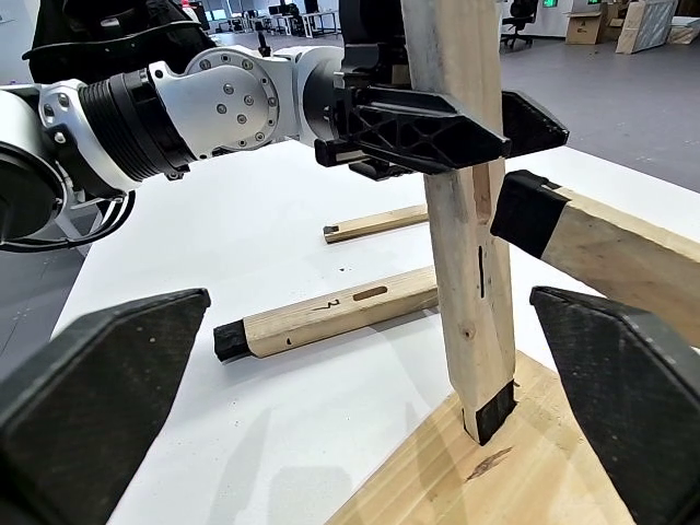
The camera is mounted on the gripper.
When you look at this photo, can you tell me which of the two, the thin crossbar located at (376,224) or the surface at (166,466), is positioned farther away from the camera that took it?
the thin crossbar located at (376,224)

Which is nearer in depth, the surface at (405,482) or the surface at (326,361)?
the surface at (405,482)

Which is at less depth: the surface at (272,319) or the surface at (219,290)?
the surface at (272,319)

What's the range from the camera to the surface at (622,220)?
10.0 centimeters

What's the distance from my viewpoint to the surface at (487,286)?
15.7 centimeters

